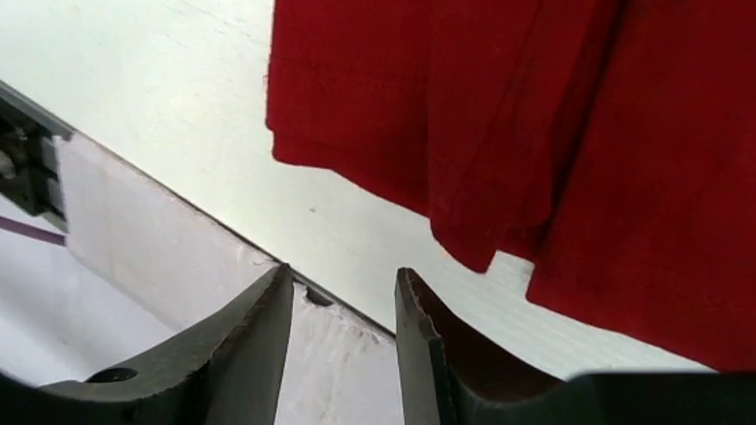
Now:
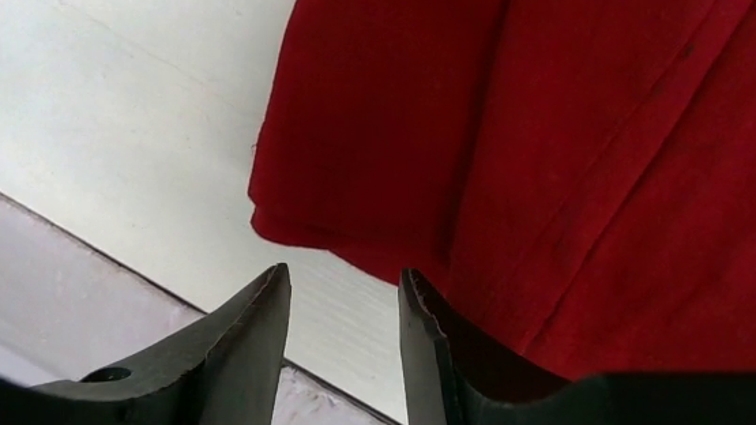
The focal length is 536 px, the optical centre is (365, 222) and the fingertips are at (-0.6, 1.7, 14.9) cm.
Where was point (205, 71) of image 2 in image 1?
[233, 14]
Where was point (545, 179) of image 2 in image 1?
[489, 54]
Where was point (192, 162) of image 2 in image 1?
[235, 101]
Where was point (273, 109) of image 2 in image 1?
[275, 39]
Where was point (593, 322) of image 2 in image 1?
[598, 230]
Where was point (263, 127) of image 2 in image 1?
[271, 57]
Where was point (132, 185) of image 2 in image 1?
[197, 131]
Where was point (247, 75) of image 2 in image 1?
[262, 10]
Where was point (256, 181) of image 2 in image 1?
[271, 111]
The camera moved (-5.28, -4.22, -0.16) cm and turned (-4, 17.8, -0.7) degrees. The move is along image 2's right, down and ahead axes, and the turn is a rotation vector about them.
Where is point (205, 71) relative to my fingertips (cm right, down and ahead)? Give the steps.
Match in image 1: (233, 14)
Lens distortion: small
Without the rotation = (233, 14) rotated by (4, -17.8, 0.7) degrees = (30, -67)
Parallax in x = 30 - 205 = -175 px
Pixels from centre = 30 - 365 = -335 px
Depth = (focal length * move right - pixels from centre * move ahead) / parallax = (536 * (-5.28) - (-335) * (-0.16)) / (-175) = (-2830.08 - 53.6) / (-175) = -2883.68 / (-175) = 16.5 cm
Right of the camera = (x - centre x) * depth / focal length = (205 - 365) * 16.5 / 536 = -4.9 cm
Down from the camera = (y - centre y) * depth / focal length = (71 - 222) * 16.5 / 536 = -4.6 cm
From the fingertips = (right, down, depth) - fingertips = (-4.9, -4.6, 16.5) - (-0.6, 1.7, 14.9) = (-4.3, -6.3, 1.6) cm
Between the fingers? no
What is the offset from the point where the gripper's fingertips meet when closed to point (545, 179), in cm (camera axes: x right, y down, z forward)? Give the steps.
Match in image 1: (489, 54)
Lens distortion: small
Without the rotation = (489, 54) rotated by (4, -17.8, 0.7) degrees = (323, 17)
Parallax in x = 323 - 545 = -222 px
Pixels from centre = 323 - 365 = -42 px
Depth = (focal length * move right - pixels from centre * move ahead) / parallax = (536 * (-5.28) - (-42) * (-0.16)) / (-222) = (-2830.08 - 6.72) / (-222) = -2836.8 / (-222) = 12.8 cm
Right of the camera = (x - centre x) * depth / focal length = (545 - 365) * 12.8 / 536 = 4.3 cm
Down from the camera = (y - centre y) * depth / focal length = (179 - 222) * 12.8 / 536 = -1.0 cm
From the fingertips = (right, down, depth) - fingertips = (4.3, -1.0, 12.8) - (-0.6, 1.7, 14.9) = (4.9, -2.7, -2.1) cm
Between the fingers? no
